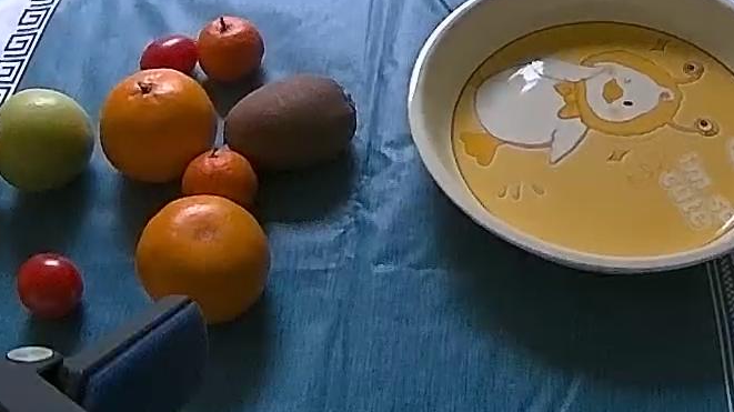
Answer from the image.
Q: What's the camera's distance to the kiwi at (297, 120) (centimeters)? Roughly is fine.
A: 40 centimeters
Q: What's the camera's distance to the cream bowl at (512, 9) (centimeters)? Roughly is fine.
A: 46 centimeters
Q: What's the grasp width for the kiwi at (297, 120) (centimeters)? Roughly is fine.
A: 5 centimeters
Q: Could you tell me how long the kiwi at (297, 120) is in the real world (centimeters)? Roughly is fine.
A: 7 centimeters
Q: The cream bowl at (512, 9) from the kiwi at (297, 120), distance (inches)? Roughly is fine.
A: 5 inches
